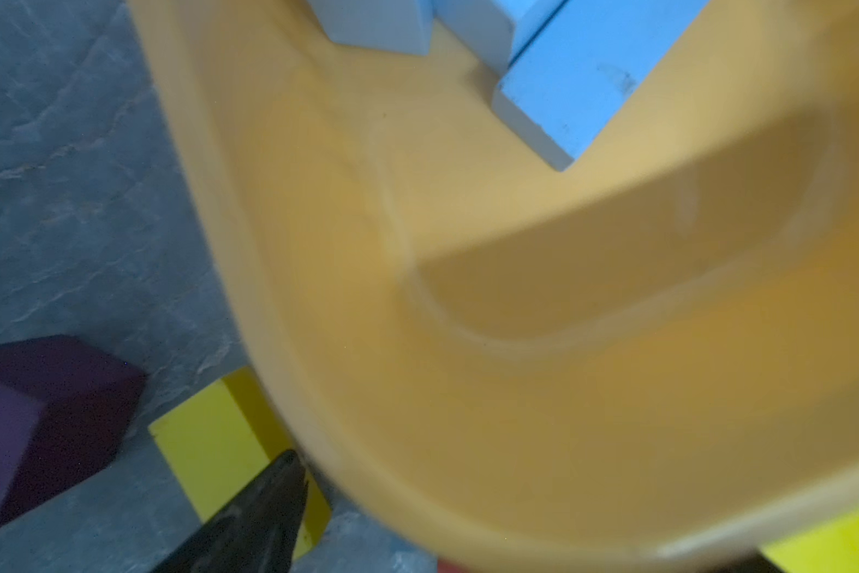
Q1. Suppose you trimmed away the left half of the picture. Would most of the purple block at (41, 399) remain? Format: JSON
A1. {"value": "no"}

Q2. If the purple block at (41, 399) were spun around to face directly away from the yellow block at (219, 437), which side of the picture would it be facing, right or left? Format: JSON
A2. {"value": "left"}

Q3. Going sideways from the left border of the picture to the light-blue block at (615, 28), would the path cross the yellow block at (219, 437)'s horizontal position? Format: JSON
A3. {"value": "yes"}

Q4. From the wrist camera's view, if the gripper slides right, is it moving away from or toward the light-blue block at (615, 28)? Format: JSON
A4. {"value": "toward"}

